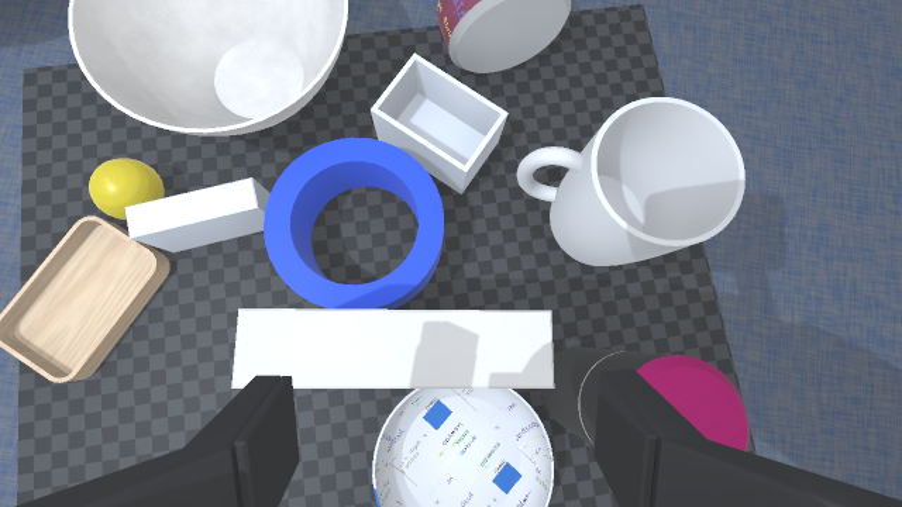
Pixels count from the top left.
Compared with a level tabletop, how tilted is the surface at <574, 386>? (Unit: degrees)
90°

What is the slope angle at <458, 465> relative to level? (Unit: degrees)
0°

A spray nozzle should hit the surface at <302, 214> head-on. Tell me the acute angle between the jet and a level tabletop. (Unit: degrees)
0°

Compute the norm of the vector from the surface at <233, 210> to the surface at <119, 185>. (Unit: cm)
7.6 centimetres

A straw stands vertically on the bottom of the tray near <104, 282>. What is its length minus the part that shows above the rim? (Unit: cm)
1.2 centimetres

